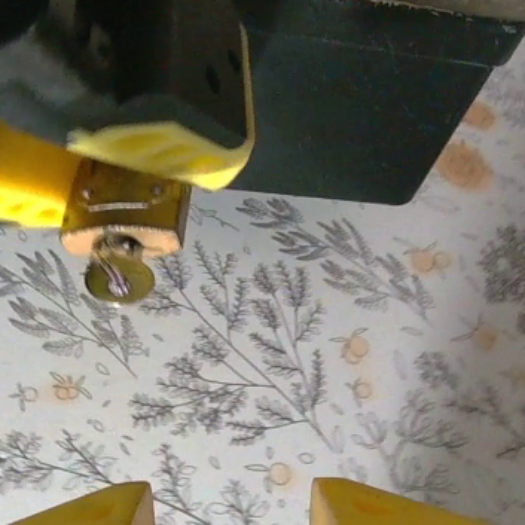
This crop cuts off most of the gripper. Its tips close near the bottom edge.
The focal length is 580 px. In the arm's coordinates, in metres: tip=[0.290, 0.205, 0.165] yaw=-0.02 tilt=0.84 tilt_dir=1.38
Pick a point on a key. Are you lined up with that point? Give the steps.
Key: at (118, 280)
Spot straight below the gripper: (158, 517)
Offset right in the image ≈ -0.020 m
Offset up in the image ≈ 0.051 m
Image right, in the arm's axes = (cos(yaw), sin(yaw)) = (cos(-0.02), sin(-0.02)) = (1.000, -0.020)
Image up, in the arm's axes = (-sin(yaw), cos(yaw)) = (0.020, 1.000)
Move = offset right × image right + offset up × image up = -0.020 × (1.000, -0.020) + 0.051 × (0.020, 1.000) = (-0.019, 0.051) m
Goal = tip + move = (0.290, 0.205) + (-0.019, 0.051) = (0.271, 0.256) m
Length of the move = √((-0.019)² + 0.051²) = 0.054 m
Lined up (within 0.02 m)? 0.054 ≥ 0.02, so no
